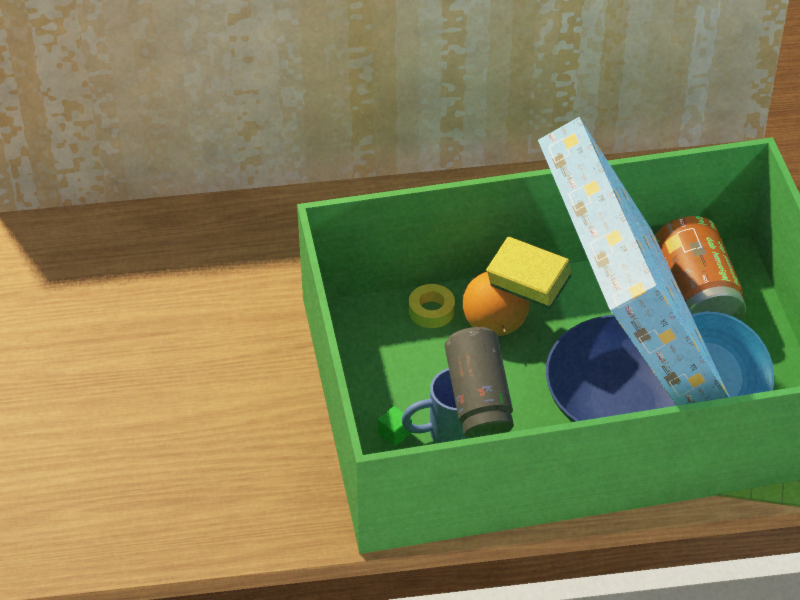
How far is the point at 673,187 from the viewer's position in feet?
8.172

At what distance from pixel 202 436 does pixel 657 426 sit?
552 mm

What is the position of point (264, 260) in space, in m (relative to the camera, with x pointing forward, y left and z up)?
(2.566, 0.175, 0.051)

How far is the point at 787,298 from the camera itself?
2.480 meters

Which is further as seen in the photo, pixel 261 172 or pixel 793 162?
pixel 793 162

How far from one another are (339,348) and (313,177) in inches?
14.60

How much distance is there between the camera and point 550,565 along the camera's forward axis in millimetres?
3272

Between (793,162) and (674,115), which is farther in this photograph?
(793,162)

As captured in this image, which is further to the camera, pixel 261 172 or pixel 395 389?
pixel 261 172

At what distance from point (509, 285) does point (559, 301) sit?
0.141 meters

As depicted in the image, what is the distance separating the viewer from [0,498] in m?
2.311

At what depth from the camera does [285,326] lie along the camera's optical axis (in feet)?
8.168

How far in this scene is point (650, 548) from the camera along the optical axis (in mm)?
3295

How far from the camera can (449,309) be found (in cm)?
247.8

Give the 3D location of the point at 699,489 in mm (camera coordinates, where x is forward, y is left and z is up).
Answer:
(2295, -347, -219)

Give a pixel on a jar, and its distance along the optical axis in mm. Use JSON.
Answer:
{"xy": [479, 382], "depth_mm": 2243}

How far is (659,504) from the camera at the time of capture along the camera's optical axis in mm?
2302

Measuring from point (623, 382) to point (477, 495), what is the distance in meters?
0.297
